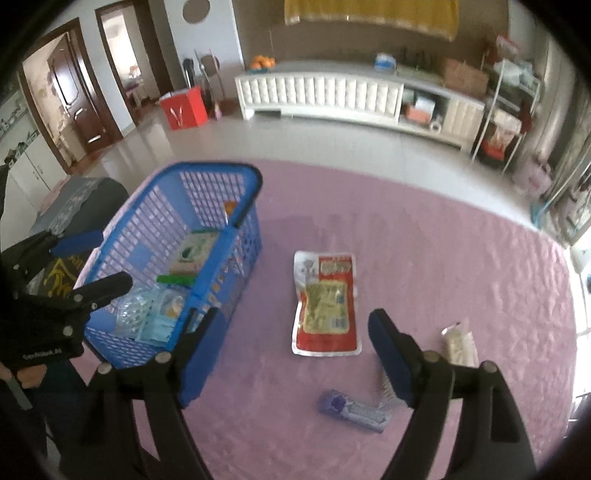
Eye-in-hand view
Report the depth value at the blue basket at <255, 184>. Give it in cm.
Its depth is about 22.6 cm.
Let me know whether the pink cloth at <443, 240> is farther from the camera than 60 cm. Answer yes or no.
No.
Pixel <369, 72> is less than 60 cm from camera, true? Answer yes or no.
No.
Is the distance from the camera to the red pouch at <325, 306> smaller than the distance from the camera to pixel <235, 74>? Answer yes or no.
Yes.
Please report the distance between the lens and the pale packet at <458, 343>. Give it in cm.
Estimated at 20.0 cm.
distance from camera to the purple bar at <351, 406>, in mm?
I'd say 192 mm.
